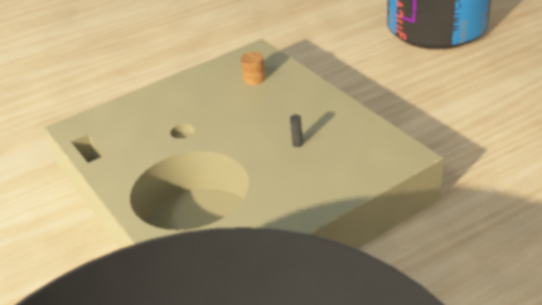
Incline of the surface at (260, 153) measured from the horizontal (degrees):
0
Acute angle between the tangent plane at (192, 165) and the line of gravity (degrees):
0
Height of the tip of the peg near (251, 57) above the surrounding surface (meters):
0.01
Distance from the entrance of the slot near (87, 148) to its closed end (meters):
0.01
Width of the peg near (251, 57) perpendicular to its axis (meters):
0.01
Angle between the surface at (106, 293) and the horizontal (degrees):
84
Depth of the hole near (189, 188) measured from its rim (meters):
0.02
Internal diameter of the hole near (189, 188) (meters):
0.04
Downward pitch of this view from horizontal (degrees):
38
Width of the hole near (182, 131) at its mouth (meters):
0.01
